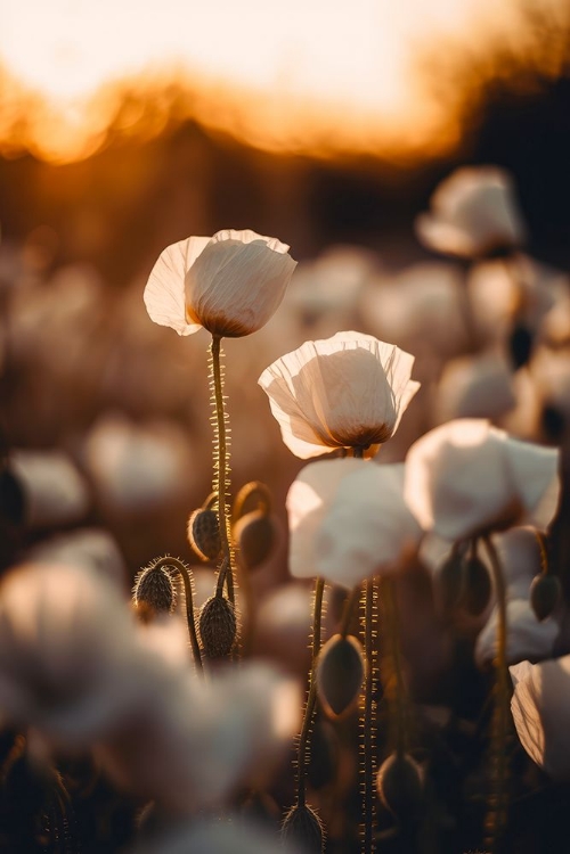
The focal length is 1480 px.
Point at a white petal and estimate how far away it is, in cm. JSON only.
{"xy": [366, 526], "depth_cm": 40.2}
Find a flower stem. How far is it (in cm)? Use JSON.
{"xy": [221, 462], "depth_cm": 46.4}
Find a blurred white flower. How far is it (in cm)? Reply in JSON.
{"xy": [203, 737], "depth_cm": 32.7}
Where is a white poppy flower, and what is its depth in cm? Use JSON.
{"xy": [339, 393], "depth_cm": 45.1}
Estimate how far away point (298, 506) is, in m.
0.455
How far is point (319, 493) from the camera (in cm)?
44.8
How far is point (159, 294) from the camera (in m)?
0.489
